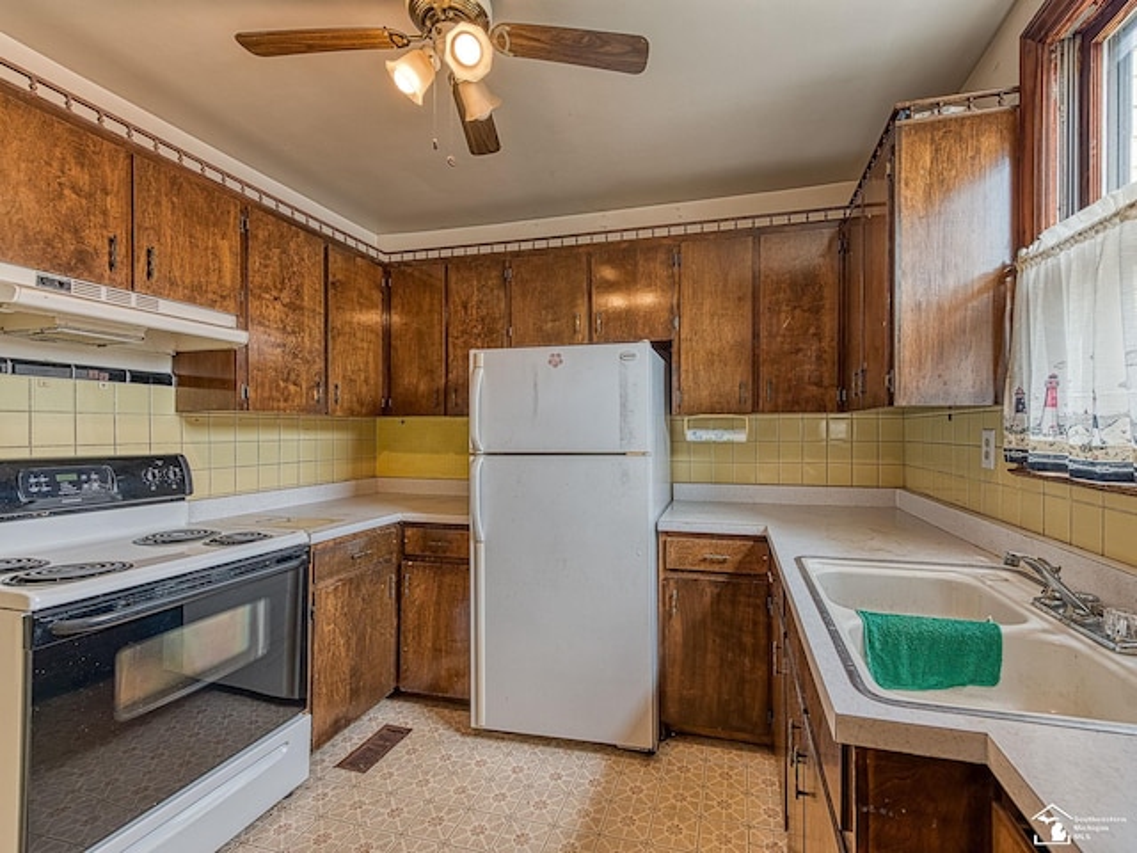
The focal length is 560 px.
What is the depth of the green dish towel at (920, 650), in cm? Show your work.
Opposite edges: (863, 648), (1002, 660)
Physical span ~ 29.0 cm
Span in pixels = sqrt((1002 - 863)**2 + (660 - 648)**2) = 140 px
Distance = focal length * physical span / span in pixels = 560 * 29.0 / 140 = 116.0 cm
